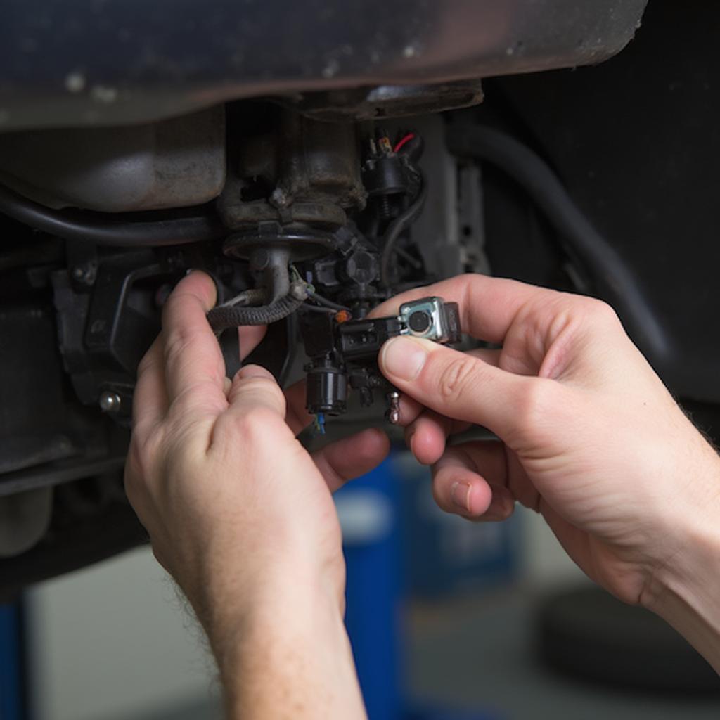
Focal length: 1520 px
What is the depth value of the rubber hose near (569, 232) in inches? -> 37.5
